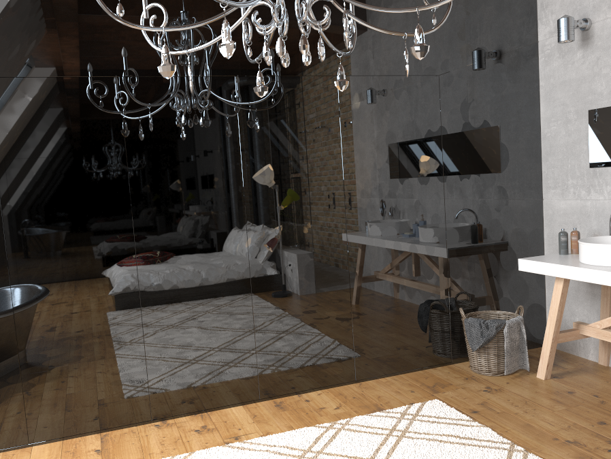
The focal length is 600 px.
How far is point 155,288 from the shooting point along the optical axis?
138 inches

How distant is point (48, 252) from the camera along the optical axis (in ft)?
10.8

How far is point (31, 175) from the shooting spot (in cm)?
325

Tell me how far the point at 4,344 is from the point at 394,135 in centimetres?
264

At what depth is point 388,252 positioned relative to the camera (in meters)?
4.02

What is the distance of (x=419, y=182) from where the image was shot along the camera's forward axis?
4068 mm

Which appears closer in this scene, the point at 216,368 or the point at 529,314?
the point at 216,368

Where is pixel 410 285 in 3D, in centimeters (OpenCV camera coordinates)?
(71, 38, 409)

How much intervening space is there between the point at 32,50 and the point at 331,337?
2.41m

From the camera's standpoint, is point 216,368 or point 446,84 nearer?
point 216,368

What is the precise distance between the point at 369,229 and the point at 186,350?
139cm

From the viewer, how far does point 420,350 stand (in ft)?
13.6

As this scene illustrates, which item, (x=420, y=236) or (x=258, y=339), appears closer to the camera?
(x=258, y=339)

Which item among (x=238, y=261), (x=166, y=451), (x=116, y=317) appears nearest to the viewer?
(x=166, y=451)

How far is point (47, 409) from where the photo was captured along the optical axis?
3.34m

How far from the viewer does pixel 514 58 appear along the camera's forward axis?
14.0ft

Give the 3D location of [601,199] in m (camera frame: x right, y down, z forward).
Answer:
(1.93, -0.19, 3.93)

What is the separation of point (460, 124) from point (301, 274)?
152cm

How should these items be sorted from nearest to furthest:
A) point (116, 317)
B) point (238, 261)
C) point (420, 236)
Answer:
point (116, 317) → point (238, 261) → point (420, 236)

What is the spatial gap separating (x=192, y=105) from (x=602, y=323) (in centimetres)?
278

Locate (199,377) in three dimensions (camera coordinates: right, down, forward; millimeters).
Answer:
(-641, 891, 3620)

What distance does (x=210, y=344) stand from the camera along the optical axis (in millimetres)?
3636

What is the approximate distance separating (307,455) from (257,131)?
1872 millimetres
